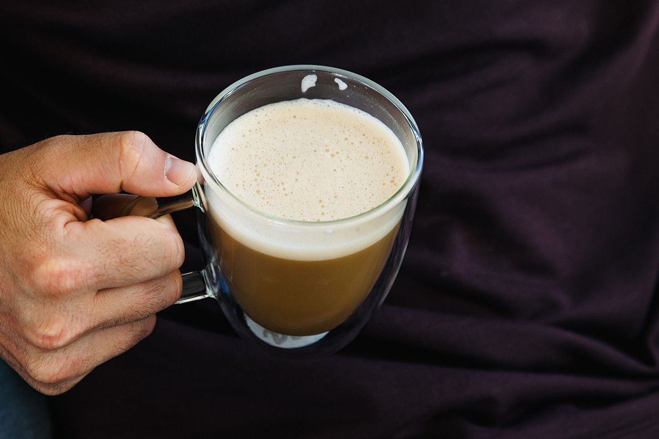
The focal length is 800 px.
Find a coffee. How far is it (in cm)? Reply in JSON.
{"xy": [309, 191], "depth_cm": 29.9}
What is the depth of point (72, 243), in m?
0.29
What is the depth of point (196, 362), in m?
0.38
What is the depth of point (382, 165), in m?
0.31
